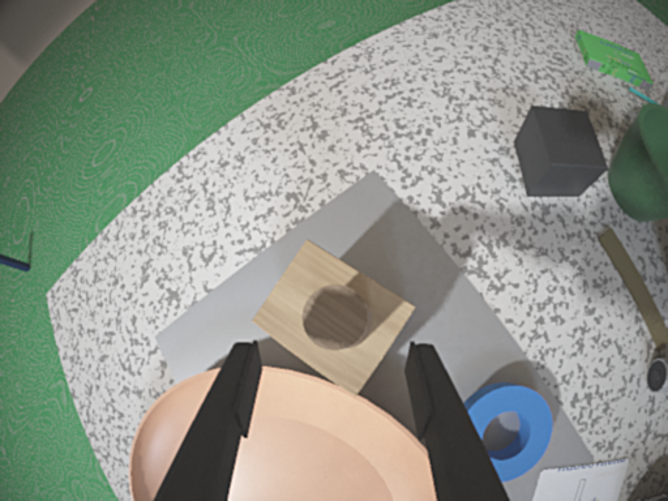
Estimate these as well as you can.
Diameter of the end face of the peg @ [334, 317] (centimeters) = 2.5
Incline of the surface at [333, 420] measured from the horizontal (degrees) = 27
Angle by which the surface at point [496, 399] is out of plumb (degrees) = 89
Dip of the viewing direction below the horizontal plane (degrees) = 71
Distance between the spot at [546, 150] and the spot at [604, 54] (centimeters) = 22.1
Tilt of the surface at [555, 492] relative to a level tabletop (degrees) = 0
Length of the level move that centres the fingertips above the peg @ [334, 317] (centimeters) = 1.4
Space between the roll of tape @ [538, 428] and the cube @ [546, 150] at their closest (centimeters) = 13.2
